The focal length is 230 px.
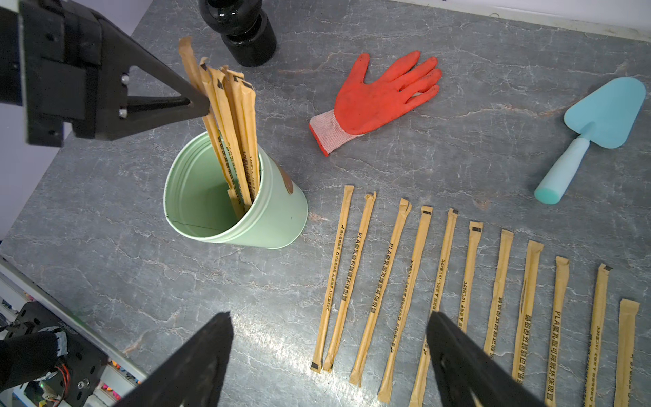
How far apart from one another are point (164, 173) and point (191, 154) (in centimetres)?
24.3

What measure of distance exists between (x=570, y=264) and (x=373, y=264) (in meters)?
0.240

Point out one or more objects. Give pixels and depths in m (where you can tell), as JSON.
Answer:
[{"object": "straws", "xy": [232, 106], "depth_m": 0.173}, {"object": "trowel", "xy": [605, 113]}, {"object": "table", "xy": [458, 158], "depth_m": 0.336}, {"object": "glove", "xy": [380, 91], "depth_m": 0.372}, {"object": "green storage container", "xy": [275, 219], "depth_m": 0.245}, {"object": "vase", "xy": [249, 35], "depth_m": 0.392}]

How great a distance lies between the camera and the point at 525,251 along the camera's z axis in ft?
0.964

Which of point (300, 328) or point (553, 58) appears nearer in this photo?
point (300, 328)

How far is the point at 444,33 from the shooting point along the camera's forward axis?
0.389 meters

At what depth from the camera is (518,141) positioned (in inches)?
12.88

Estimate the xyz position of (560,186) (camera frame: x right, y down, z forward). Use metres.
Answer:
(0.283, -0.013, 0.277)

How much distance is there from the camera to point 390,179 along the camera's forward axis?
0.346 metres

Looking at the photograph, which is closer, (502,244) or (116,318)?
(502,244)

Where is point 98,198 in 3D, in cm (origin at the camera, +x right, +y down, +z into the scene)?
(-43.2, 0.2, 43.1)

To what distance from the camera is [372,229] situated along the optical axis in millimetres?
333

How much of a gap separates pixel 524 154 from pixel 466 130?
0.269 ft

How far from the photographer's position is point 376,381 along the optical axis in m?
0.288

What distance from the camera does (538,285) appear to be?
0.929 ft

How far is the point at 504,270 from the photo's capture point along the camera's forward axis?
0.949 ft

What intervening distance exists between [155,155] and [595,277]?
2.262ft

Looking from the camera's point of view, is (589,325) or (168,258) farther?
(168,258)
